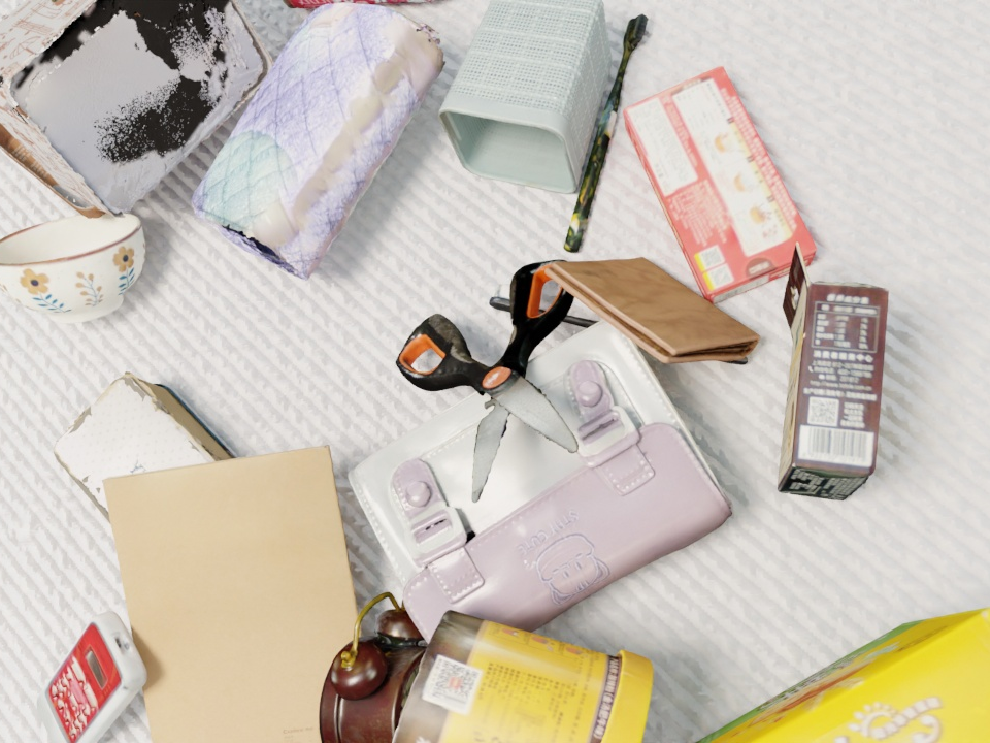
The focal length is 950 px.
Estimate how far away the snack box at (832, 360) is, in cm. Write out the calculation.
Opposite edges: (798, 250), (783, 492)
Actual span ≈ 14.0 cm
Apparent span = √((798 − 783)² + (492 − 250)²) = 242 px
Distance from the camera = focal length × actual span / apparent span = 950 × 14.0 / 242 = 55.0 cm
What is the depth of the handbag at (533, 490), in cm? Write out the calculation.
Opposite edges: (395, 575), (678, 412)
Actual span ≈ 20.3 cm
Apparent span = √((678 − 395)² + (575 − 412)²) = 327 px
Distance from the camera = focal length × actual span / apparent span = 950 × 20.3 / 327 = 59.0 cm
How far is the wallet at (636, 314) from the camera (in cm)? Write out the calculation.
Opposite edges: (542, 268), (756, 345)
Actual span ≈ 14.1 cm
Apparent span = √((756 − 542)² + (345 − 268)²) = 227 px
Distance from the camera = focal length × actual span / apparent span = 950 × 14.1 / 227 = 59.0 cm
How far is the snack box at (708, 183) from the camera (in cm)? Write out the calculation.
Opposite edges: (675, 85), (766, 283)
Actual span ≈ 14.8 cm
Apparent span = √((766 − 675)² + (283 − 85)²) = 218 px
Distance from the camera = focal length × actual span / apparent span = 950 × 14.8 / 218 = 64.5 cm
